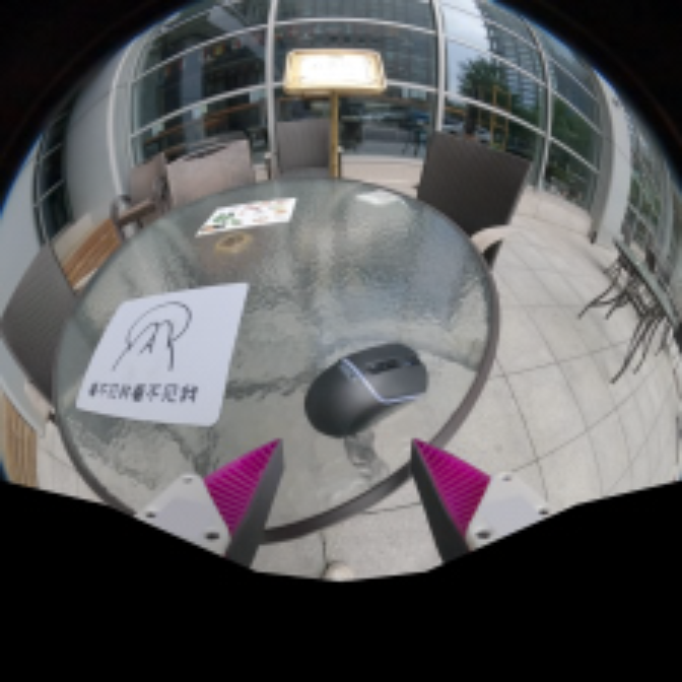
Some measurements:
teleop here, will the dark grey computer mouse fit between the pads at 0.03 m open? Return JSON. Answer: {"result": false}
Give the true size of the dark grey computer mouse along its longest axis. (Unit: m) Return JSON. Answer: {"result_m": 0.110}
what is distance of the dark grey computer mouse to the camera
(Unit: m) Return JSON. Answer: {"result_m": 0.211}
